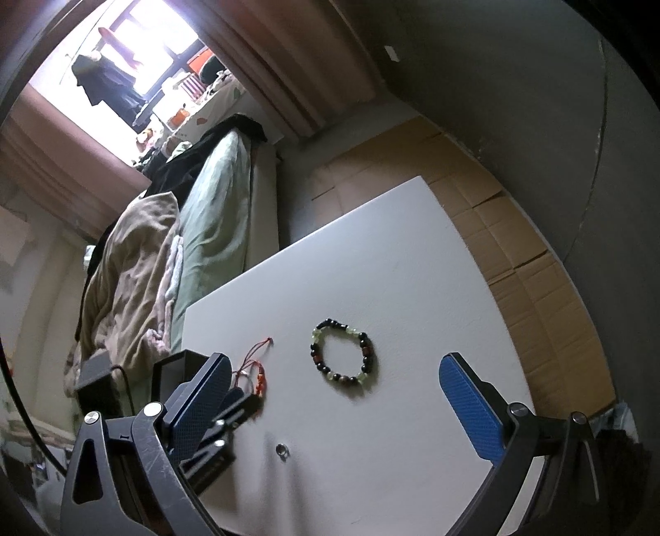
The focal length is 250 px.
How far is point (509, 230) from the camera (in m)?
0.585
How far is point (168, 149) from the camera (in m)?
1.264
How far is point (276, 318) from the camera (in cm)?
28.2
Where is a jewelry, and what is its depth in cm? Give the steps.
Location: (367, 352)
Opposite edges: (333, 380), (348, 326)
Span in the image = sqrt((348 - 333)^2 + (380 - 326)^2) = 56 px
Real span: about 5.0 cm
Depth = focal length * real span / span in the image = 250 * 5.0 / 56 = 22.3 cm
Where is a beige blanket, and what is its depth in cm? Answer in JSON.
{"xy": [115, 308], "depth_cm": 50.4}
